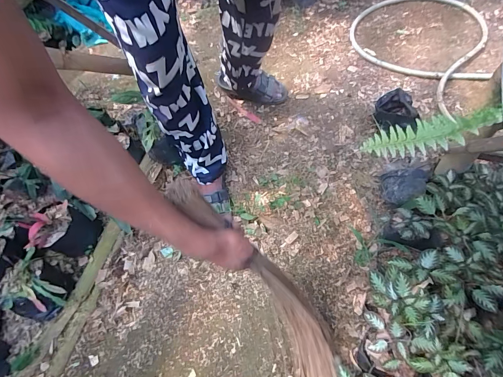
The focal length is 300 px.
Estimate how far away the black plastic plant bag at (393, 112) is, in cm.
104.5
